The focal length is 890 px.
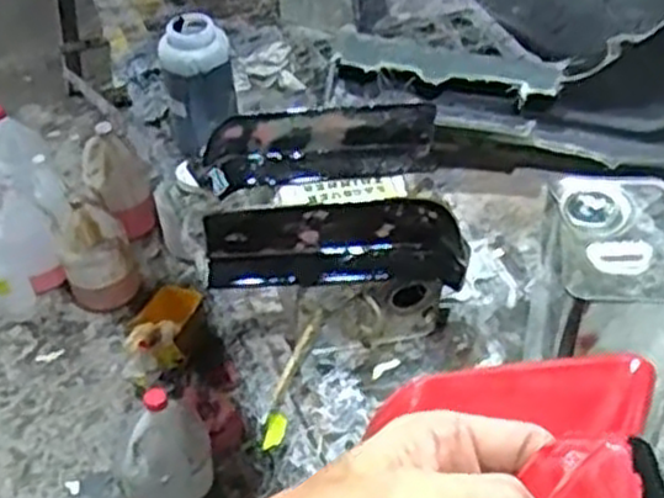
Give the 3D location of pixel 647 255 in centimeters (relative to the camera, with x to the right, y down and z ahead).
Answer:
(25.4, 0.5, 71.6)

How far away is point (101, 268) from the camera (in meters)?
1.92

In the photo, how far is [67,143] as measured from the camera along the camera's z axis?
2.54m

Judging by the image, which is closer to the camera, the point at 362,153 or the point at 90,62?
the point at 362,153

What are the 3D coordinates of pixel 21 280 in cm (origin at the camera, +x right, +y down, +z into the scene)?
(-69.2, 7.0, 197.4)

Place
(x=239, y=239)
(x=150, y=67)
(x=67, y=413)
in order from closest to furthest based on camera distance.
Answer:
1. (x=239, y=239)
2. (x=150, y=67)
3. (x=67, y=413)

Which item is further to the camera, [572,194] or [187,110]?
[187,110]

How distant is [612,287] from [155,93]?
83.0cm

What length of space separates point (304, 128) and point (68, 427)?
39.93 inches

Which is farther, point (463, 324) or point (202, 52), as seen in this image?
point (202, 52)

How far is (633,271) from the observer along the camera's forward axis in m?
0.70

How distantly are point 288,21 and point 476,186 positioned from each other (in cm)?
50.9

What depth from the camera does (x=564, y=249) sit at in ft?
2.40

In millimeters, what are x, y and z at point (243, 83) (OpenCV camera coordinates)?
(-132, -246, 1319)

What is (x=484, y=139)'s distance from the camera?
1136 mm

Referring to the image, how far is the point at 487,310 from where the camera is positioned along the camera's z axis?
100.2 cm

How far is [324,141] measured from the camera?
3.325 feet

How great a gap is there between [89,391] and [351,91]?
3.130 ft

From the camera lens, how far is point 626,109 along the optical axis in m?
1.11

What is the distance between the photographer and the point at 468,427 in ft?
1.00

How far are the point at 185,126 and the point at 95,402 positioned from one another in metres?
0.81

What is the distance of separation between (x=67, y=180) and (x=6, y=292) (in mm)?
421

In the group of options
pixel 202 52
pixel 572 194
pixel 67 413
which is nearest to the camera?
pixel 572 194
